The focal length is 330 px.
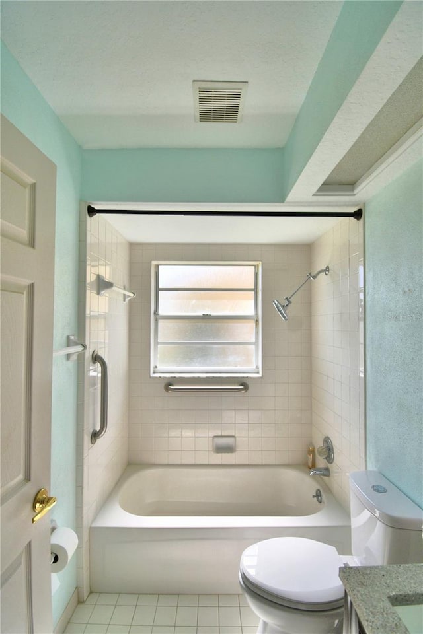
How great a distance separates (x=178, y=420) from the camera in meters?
2.70

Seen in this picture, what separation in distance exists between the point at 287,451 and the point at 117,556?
144 cm

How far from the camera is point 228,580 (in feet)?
5.94

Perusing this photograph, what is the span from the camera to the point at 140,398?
2.70 metres

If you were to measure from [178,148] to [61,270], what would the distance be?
0.90 m

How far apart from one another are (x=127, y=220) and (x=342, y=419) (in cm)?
181

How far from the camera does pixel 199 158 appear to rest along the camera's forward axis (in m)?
1.79

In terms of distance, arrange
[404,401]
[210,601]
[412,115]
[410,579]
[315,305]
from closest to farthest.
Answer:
[410,579]
[412,115]
[404,401]
[210,601]
[315,305]

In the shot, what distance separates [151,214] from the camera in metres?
1.86

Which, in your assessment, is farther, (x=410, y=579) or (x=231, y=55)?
(x=231, y=55)

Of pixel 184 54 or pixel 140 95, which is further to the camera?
pixel 140 95

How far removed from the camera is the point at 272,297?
2.76 metres

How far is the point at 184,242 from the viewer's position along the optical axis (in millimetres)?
2703

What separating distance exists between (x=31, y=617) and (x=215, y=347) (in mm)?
2087

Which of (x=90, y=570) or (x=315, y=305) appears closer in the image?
(x=90, y=570)

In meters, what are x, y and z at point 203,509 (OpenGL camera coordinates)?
(-0.06, -1.49, -2.55)

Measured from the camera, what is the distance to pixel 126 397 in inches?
104

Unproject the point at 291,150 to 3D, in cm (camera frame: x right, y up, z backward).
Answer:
(39, 81, -162)

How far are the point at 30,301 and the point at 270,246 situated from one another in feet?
7.05

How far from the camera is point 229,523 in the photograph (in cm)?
184

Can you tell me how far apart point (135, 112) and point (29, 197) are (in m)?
0.82

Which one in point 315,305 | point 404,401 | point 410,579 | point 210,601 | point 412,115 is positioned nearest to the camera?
point 410,579

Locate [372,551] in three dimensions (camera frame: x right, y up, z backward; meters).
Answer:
(0.64, -0.94, -1.33)
